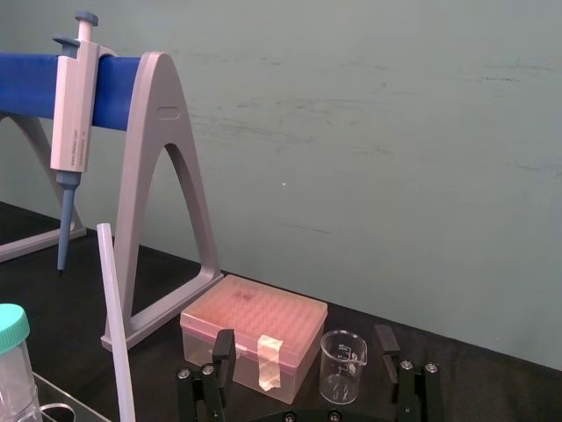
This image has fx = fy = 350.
How far away from the viewer does the point at column 229, row 130 sit in inches? Round it. Leave out the unit.
28
Range to the point at column 146, row 31 in inches? Round it. Leave out the unit.
29
Is the distance from the camera to the point at column 90, row 211 greater than the distance to the point at column 421, row 261? Reply YES or NO.
YES
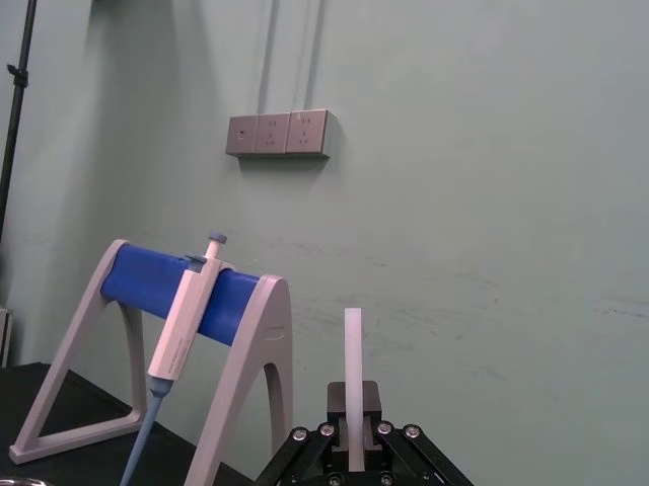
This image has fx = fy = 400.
How far away from the viewer does the point at column 588, row 143 sit in inches? Round it. Leave out the unit.
22
Range to the point at column 101, row 281 in inches? Round it. Leave out the unit.
20
Is the distance from the camera to the point at column 268, row 276 greater than the distance to the point at column 464, row 19? Reply YES or NO.
NO
